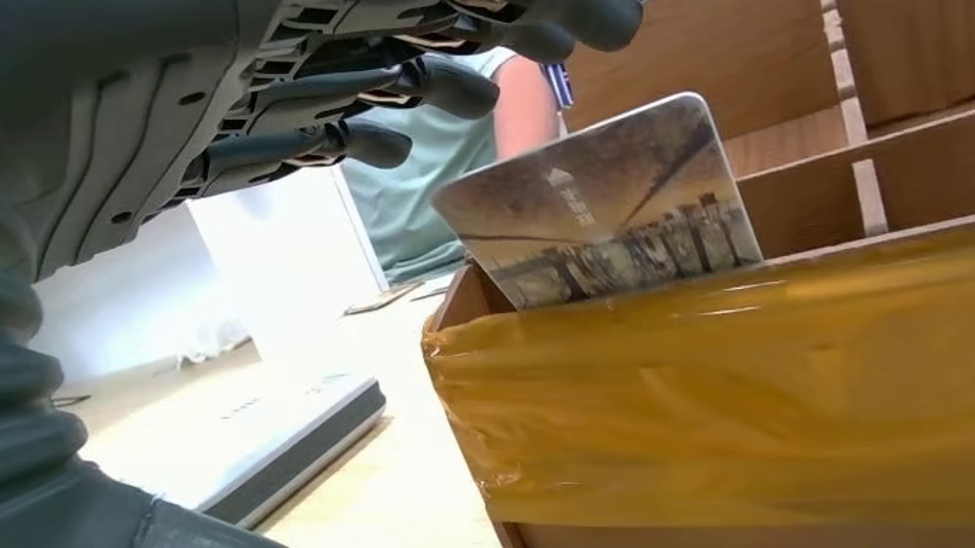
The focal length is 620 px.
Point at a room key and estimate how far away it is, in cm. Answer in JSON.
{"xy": [598, 199], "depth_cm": 11.0}
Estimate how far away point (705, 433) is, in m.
0.126
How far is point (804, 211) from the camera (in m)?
0.130
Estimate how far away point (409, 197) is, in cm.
92.1
